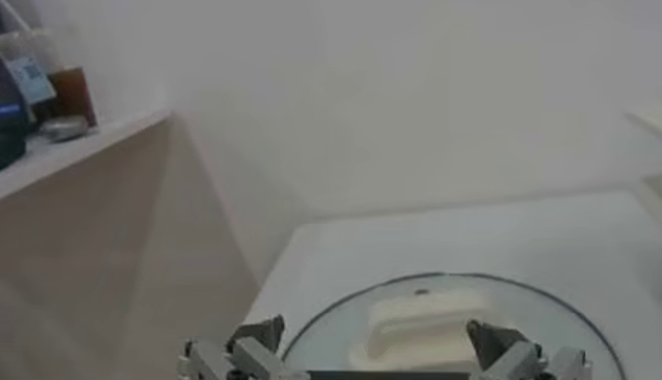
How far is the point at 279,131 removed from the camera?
0.683 metres

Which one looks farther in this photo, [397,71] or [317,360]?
[397,71]

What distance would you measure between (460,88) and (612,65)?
185 millimetres

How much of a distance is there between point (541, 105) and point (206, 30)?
17.95 inches

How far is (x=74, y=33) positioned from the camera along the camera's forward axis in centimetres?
69.5

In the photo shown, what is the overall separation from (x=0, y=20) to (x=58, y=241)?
0.365 m

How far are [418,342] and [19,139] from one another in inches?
18.42

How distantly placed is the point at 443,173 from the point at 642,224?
0.252 meters

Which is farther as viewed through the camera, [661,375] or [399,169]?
[399,169]

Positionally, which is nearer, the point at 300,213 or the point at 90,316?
the point at 300,213

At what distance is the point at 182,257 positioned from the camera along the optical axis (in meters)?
0.801

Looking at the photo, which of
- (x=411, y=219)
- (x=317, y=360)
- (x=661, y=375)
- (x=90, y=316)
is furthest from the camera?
(x=90, y=316)

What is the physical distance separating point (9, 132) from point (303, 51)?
1.140 ft

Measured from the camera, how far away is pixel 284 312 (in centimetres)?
50.8

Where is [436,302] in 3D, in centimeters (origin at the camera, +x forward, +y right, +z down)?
(35.9, 8.4, 8.9)

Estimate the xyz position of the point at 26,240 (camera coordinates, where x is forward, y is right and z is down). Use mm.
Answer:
(857, -541, 91)

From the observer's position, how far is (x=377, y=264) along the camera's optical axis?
0.562 meters

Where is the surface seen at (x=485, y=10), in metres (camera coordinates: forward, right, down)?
(0.569, 0.189, -0.219)

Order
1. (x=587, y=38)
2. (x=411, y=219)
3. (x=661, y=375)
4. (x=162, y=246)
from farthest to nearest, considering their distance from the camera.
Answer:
(x=162, y=246), (x=411, y=219), (x=587, y=38), (x=661, y=375)

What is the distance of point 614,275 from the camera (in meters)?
0.443

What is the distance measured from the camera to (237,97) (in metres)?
0.677

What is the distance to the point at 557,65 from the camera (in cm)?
57.2

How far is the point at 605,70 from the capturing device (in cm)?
56.2
